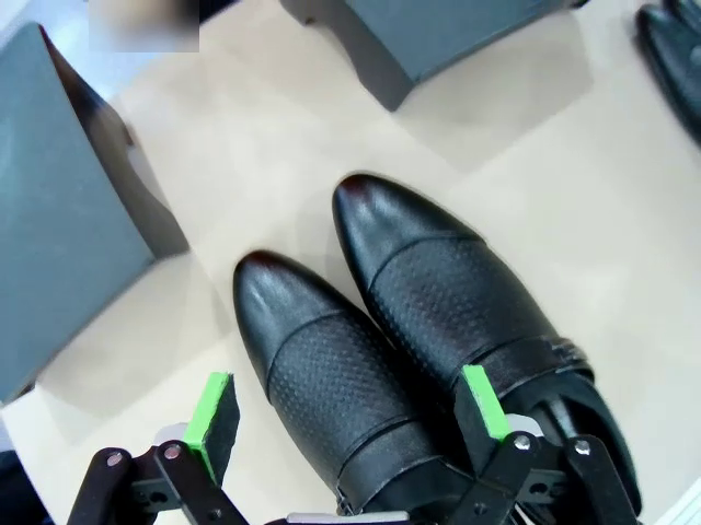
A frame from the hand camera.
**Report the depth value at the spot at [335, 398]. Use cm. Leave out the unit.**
19.5

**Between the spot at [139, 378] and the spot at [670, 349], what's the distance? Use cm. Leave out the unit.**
41.7

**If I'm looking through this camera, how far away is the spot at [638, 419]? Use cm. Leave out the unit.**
23.0

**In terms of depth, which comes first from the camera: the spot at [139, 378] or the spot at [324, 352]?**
spot at [324, 352]

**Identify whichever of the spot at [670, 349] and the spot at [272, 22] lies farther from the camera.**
spot at [272, 22]

